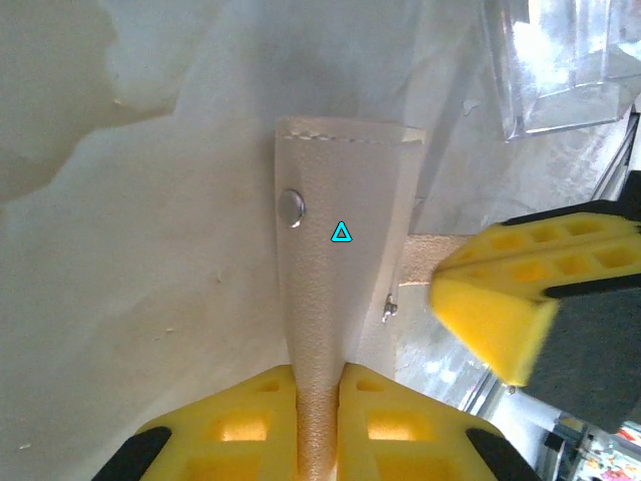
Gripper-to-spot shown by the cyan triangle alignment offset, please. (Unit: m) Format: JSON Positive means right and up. {"right_m": 0.004, "up_m": 0.043}
